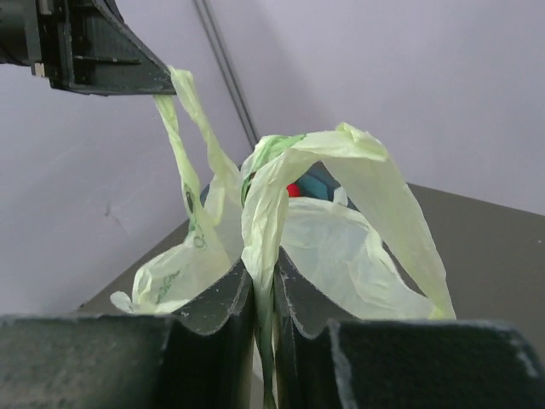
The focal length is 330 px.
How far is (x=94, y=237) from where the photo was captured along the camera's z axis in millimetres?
817

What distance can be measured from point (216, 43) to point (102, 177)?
1.485 ft

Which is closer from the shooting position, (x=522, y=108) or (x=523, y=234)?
(x=522, y=108)

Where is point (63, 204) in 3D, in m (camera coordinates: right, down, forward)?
(-0.474, -0.005, 0.750)

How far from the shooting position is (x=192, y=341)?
0.136 ft

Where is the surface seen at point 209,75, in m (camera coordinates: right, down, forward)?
(-0.170, -0.359, 0.906)

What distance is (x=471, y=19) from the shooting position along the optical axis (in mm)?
483

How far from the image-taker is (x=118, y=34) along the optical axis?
10.31 inches

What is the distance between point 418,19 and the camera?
53.0 centimetres

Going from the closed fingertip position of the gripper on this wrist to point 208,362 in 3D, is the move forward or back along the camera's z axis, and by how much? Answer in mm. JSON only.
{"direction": "back", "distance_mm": 101}

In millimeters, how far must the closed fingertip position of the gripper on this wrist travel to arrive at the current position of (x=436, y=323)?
117

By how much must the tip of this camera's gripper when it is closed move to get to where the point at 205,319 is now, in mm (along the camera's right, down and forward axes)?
(-11, 5, -74)

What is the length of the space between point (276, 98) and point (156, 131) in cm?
32.4

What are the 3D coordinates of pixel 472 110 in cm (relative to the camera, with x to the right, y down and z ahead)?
(33.9, -16.4, 56.0)

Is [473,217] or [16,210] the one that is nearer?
[473,217]

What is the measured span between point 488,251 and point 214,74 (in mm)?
771

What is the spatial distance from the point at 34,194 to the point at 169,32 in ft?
1.59

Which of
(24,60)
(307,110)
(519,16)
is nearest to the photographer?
(24,60)

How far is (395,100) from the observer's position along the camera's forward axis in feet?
2.13

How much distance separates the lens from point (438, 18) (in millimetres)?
511

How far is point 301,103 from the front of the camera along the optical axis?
0.83 metres

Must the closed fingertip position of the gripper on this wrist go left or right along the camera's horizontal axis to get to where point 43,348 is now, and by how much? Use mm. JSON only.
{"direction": "left", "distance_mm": 18}

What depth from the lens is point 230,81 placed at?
93.5cm

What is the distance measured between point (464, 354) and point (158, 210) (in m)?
0.94

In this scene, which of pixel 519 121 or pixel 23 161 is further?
pixel 23 161

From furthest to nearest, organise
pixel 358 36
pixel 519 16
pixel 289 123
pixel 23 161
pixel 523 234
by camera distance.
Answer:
1. pixel 289 123
2. pixel 23 161
3. pixel 358 36
4. pixel 523 234
5. pixel 519 16
